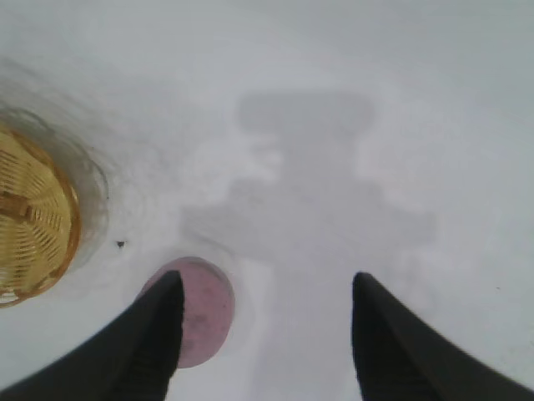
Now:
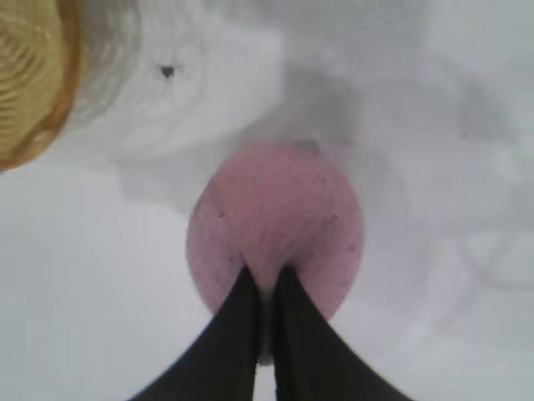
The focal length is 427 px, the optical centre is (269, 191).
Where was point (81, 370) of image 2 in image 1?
out of view
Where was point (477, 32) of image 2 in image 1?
[272, 226]
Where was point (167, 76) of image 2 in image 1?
[120, 246]
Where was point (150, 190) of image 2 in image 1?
[105, 311]
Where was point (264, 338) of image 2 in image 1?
on the gripper
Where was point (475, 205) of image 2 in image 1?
[289, 314]
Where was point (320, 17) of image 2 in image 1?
[198, 218]
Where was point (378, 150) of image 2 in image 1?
[233, 284]
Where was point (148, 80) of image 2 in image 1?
[110, 248]
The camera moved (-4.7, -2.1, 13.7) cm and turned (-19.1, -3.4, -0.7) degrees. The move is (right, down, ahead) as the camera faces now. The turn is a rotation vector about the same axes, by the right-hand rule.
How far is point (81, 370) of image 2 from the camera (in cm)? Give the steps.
Same point in image 1: out of view, so can't triangulate
Depth: about 24.0 cm
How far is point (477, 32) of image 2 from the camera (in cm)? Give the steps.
Same point in image 1: (272, 226)
Lens distortion: small
Without the rotation = (272, 226) rotated by (19.1, 3.4, 0.7) degrees = (299, 81)
Shift in x = 299 - 477 = -178 px
Pixels from centre = 299 - 269 = 30 px
Depth = (focal length * move right - pixels from centre * move ahead) / shift = (427 * (-4.7) - 30 * 13.7) / (-178) = (-2006.9 - 411) / (-178) = -2417.9 / (-178) = 13.6 cm
